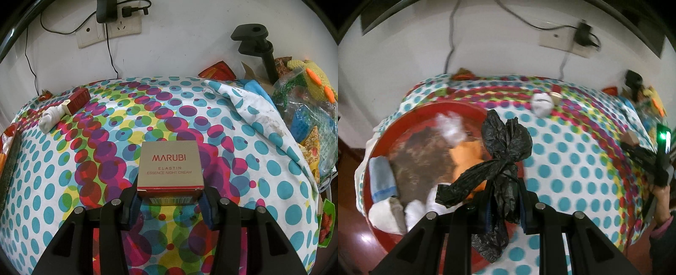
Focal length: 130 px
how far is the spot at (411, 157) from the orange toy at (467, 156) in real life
Estimated: 14.0 cm.
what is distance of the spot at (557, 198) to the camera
Somewhere near 18.4 cm.
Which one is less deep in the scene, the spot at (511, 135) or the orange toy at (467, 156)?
The spot at (511, 135) is closer to the camera.
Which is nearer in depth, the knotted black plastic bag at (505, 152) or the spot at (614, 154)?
the knotted black plastic bag at (505, 152)
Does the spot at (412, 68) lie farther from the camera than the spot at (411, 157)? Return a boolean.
True
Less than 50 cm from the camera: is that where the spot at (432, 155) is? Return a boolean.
True
